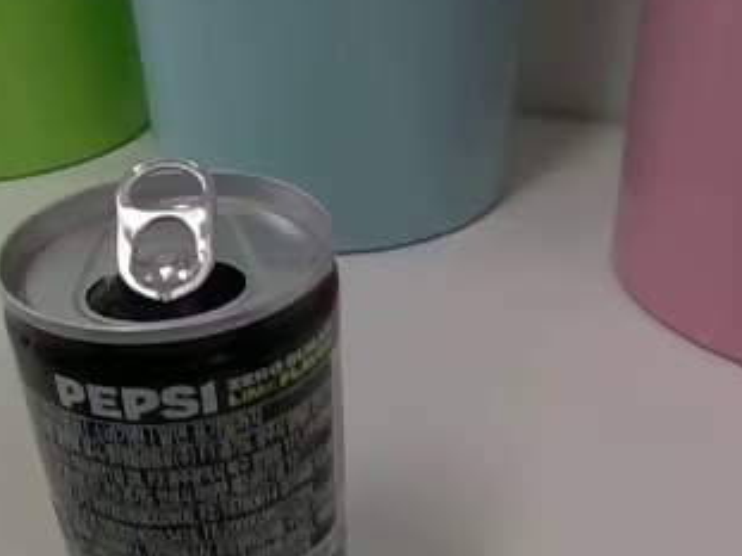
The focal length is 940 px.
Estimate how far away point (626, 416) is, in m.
0.262
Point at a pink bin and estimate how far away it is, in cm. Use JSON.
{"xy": [726, 158], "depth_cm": 25.4}
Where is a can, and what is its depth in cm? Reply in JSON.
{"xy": [182, 371], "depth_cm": 12.7}
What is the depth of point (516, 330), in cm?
30.1
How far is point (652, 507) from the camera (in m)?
0.232
